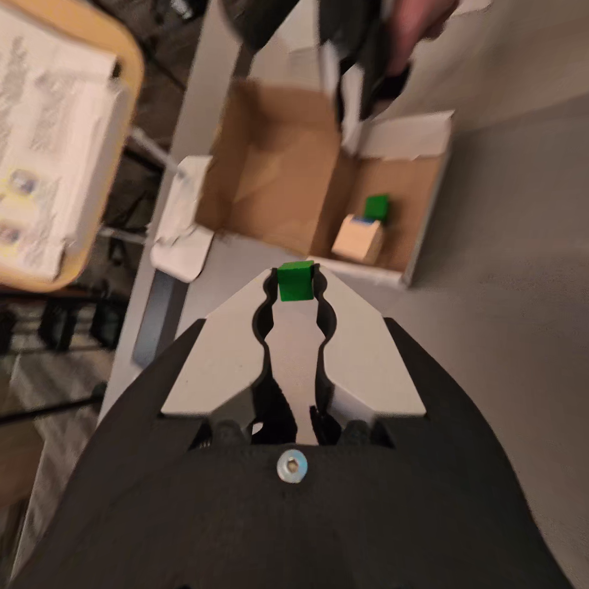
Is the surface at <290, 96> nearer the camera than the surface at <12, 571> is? Yes
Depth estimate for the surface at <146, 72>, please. 226.3 cm
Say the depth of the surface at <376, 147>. 28.9 cm
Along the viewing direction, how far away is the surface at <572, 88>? 22.3 cm
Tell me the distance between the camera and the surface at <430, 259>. 26.5 cm
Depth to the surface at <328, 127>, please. 27.7 cm
